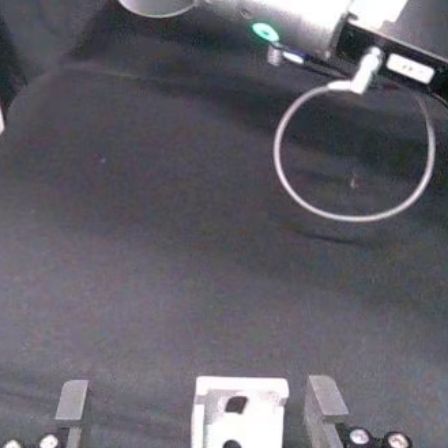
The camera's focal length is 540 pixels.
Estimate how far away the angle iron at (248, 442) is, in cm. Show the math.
True size ≈ 3.7 cm
Edge pixels: (191, 439), (282, 445)
Size in pixels = √((282 - 191)² + (445 - 439)²) = 91 px
Distance = focal length · true size / size in pixels = 540 · 3.7 / 91 = 22.0 cm
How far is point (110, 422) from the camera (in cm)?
23.6
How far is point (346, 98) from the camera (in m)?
0.408
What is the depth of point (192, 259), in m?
0.300
